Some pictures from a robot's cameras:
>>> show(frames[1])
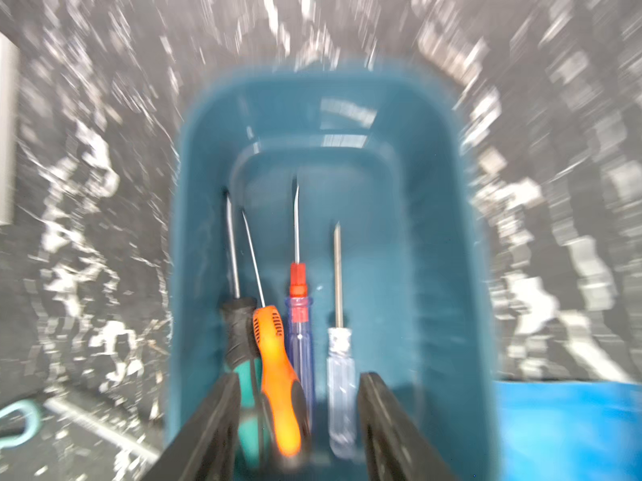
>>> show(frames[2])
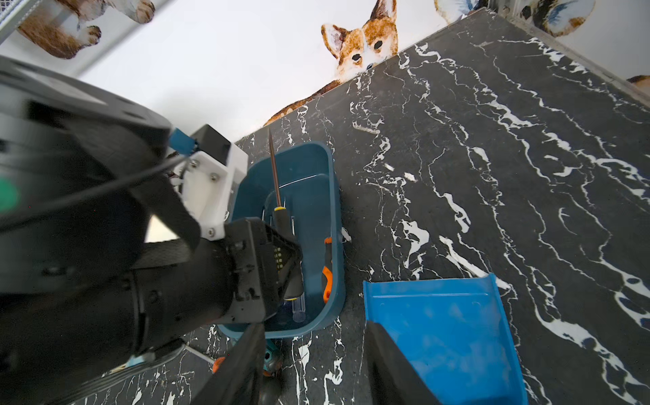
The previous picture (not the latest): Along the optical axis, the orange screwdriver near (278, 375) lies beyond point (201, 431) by 4.1 inches.
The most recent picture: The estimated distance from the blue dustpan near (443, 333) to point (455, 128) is 10.0 inches.
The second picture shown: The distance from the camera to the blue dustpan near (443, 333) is 8.7 inches.
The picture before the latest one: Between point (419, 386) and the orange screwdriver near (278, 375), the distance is 4.1 inches.
